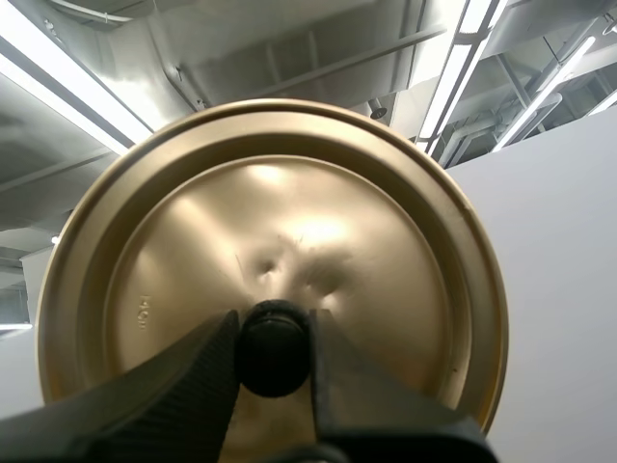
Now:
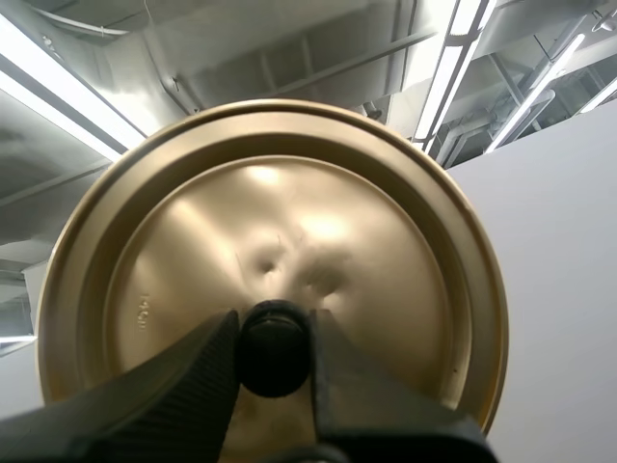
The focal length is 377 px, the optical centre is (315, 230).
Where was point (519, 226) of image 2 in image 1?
[531, 227]
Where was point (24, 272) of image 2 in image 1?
[22, 260]
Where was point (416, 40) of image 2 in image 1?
[425, 38]
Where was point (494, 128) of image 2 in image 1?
[499, 130]
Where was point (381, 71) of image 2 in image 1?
[388, 68]
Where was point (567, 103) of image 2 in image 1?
[573, 108]
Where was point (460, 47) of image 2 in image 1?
[469, 46]
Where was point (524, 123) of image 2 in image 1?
[530, 126]
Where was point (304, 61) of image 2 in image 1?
[310, 55]
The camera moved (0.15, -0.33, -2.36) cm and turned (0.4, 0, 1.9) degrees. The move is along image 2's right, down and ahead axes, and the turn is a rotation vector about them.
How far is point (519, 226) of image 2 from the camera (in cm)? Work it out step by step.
Match in image 1: (531, 227)
Lens distortion: small
Without the rotation = (531, 227) rotated by (-0.4, 0, -1.9) degrees = (531, 222)
Shift in x = 531 - 519 = 12 px
Pixels from centre = 531 - 315 = 216 px
Depth = (focal length * move right - pixels from centre * move ahead) / shift = (377 * 0.15 - 216 * (-2.36)) / 12 = (56.55 - (-509.76)) / 12 = 566.31 / 12 = 47.2 cm
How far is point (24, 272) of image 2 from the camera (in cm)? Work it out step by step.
Match in image 1: (22, 260)
Lens distortion: small
Without the rotation = (22, 260) rotated by (-0.4, 0, -1.9) degrees = (23, 272)
Shift in x = 23 - 24 = -1 px, too small to triangulate
Depth by eye: about 356.8 cm
